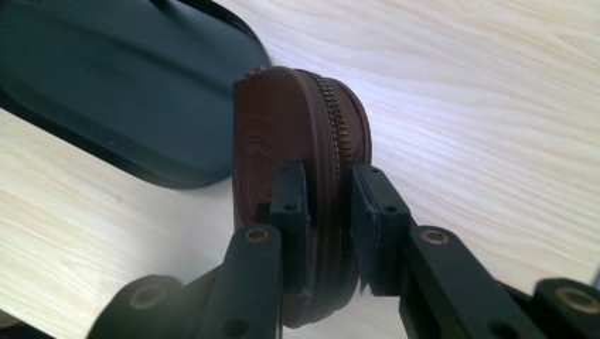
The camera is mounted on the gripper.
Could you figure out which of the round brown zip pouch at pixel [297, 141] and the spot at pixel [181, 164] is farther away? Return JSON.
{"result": "spot at pixel [181, 164]"}
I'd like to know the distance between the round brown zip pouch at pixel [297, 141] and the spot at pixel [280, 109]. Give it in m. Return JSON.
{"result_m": 0.016}
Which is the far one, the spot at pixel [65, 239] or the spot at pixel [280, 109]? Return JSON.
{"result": "spot at pixel [65, 239]"}
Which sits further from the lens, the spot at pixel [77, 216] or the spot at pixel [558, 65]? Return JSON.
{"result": "spot at pixel [77, 216]"}
